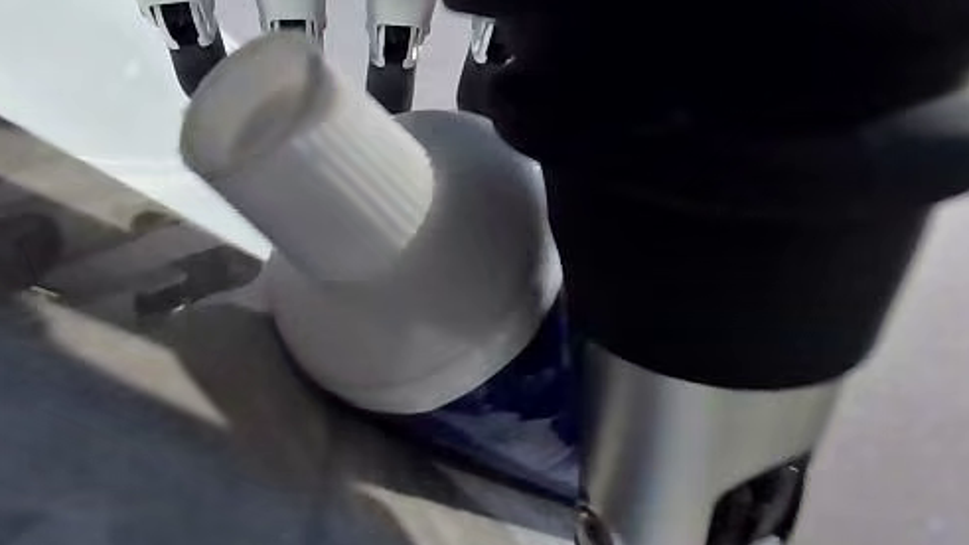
1. open gripper how much for the white cap? I need it in mm. Roughly is fine. Leave out the unit.
23
2. What would a ruler say the white cap is, lengthwise? I need it in mm. Roughly is fine. Leave out the unit.
36
